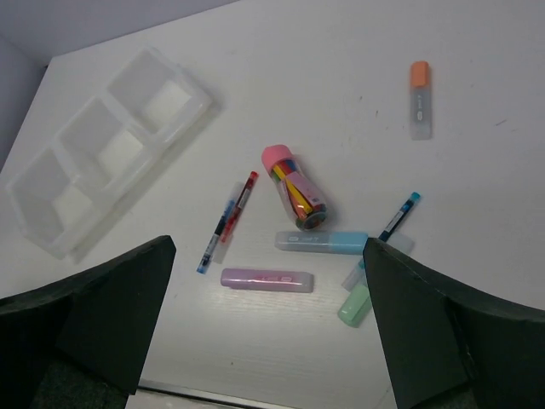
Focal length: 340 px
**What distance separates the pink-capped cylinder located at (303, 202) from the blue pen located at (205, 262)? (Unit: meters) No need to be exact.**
0.17 m

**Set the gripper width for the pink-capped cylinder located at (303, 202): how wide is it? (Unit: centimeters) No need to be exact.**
4 cm

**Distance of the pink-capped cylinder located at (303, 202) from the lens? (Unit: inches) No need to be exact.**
15 in

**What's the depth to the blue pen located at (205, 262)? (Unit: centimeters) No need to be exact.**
46 cm

